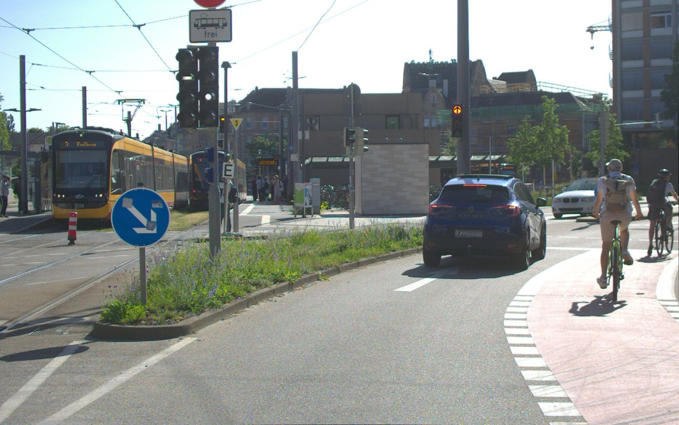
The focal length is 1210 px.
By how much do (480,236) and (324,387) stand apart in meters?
11.2

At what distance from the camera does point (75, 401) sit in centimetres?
855

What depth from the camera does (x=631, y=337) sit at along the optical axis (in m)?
12.2

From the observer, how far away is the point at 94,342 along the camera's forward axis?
1157 centimetres

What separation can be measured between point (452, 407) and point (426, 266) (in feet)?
40.9

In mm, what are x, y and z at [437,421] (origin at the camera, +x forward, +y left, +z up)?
(8060, -670, -1405)

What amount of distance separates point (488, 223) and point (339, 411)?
12308 millimetres

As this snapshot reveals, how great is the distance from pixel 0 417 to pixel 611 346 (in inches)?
234

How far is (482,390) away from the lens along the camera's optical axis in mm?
9070

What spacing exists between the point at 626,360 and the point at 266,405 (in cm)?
382

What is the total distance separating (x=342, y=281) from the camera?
713 inches

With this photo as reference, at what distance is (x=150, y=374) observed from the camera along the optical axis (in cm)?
973

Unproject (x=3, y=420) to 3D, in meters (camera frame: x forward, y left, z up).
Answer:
(7.82, 2.16, -1.36)

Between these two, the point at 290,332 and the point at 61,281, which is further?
the point at 61,281

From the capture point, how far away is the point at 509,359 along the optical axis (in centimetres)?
1057

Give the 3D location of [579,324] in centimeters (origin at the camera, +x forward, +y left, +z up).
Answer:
(1318, -263, -126)

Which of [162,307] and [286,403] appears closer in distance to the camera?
[286,403]

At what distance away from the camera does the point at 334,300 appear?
1537cm

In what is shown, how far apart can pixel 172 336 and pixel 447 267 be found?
9.57 meters

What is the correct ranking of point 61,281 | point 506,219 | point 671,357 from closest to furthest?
point 671,357, point 61,281, point 506,219

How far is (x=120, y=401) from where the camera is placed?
28.2ft

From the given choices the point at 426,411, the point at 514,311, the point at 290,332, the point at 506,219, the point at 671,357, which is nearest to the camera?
the point at 426,411

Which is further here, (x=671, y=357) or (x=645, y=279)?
(x=645, y=279)
